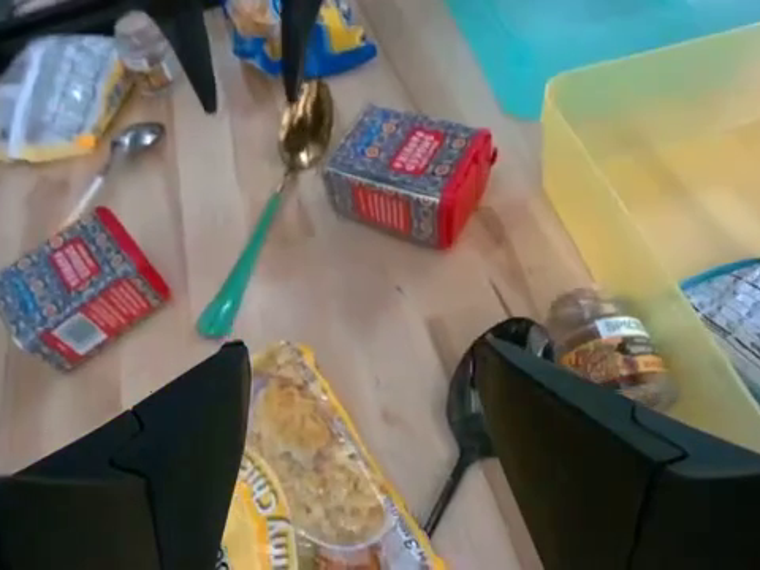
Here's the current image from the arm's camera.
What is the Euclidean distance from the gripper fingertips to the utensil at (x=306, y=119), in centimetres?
28.5 cm
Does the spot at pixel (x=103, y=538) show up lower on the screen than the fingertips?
Yes
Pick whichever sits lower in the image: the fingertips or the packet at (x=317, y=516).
The packet at (x=317, y=516)
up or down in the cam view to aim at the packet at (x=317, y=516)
Down
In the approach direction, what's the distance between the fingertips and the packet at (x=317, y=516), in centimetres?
6.3 cm
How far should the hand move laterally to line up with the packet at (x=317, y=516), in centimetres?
1.4 cm left
